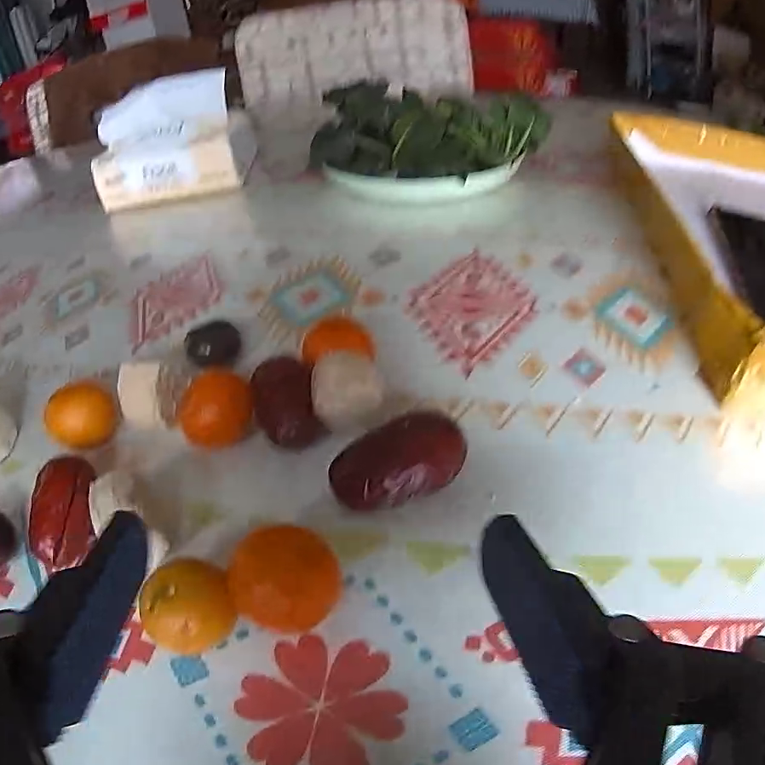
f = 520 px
If this photo were mirrored top-to-bottom, would the dark red oblong fruit at pixel (417, 453) appear on the right or left of the small orange fruit at pixel (214, 411)?
right
To tow the small orange fruit at pixel (214, 411) toward the nearer side edge of the picture, do you pull it left?
yes
